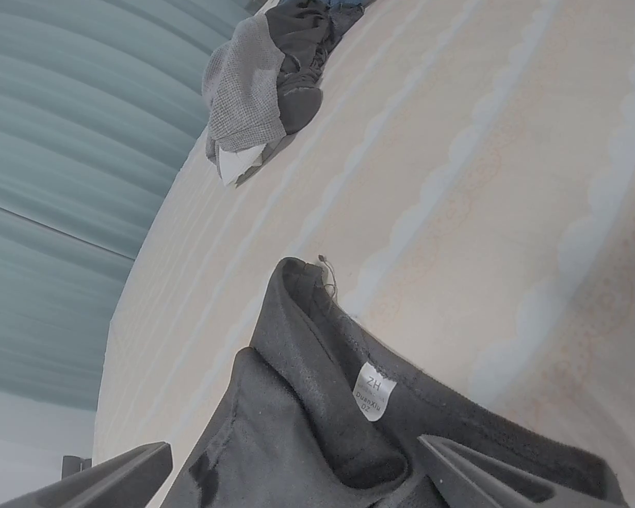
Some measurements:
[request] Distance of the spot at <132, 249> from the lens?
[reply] Estimated at 1376 mm.
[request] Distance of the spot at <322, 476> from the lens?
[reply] Estimated at 86 mm.
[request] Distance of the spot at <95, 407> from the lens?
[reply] Estimated at 1609 mm.
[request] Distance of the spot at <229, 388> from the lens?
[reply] Estimated at 168 mm.
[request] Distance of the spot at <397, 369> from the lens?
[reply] Estimated at 109 mm.
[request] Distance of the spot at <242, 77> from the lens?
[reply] Estimated at 263 mm.
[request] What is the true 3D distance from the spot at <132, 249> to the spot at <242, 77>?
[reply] Close to 1506 mm.
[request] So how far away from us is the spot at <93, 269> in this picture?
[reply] Somewhere near 1282 mm.
